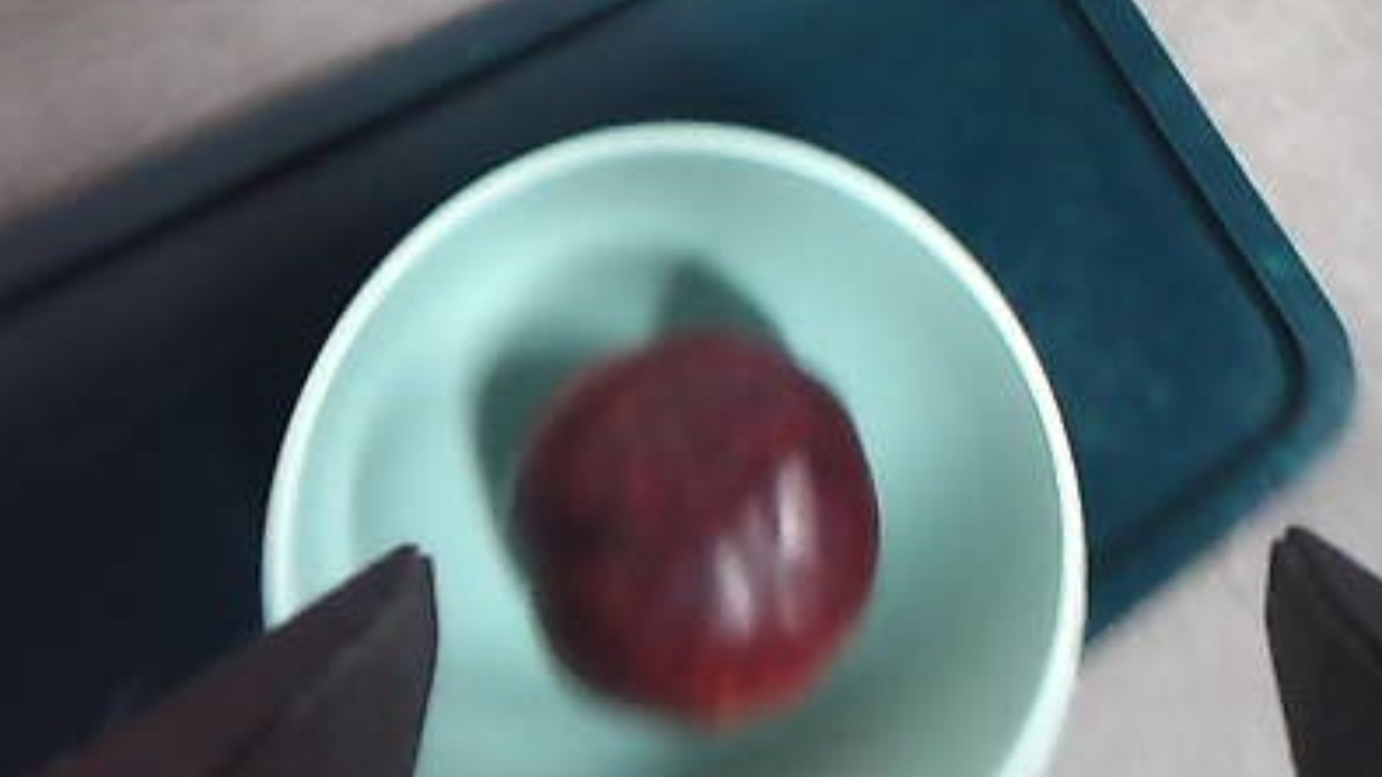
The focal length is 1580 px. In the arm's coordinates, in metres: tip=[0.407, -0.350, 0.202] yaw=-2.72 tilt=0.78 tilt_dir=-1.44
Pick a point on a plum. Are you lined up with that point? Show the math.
Plum: at (697, 526)
Spot straight below the gripper: (632, 712)
Error right in the image ~ 0.007 m
Error up in the image ~ 0.025 m
Image right, in the arm's axes = (cos(yaw), sin(yaw)) = (cos(-2.72), sin(-2.72)) = (-0.912, -0.409)
Image up, in the arm's axes = (-sin(yaw), cos(yaw)) = (0.409, -0.912)
Move = error right * image right + error up * image up = 0.007 * (-0.912, -0.409) + 0.025 * (0.409, -0.912) = (0.004, -0.026) m
Target = tip + move = (0.407, -0.350) + (0.004, -0.026) = (0.411, -0.376) m
Distance to move = sqrt(0.004**2 + (-0.026)**2) = 0.026 m
Lined up (within 0.02 m)? 0.026 >= 0.02, so no
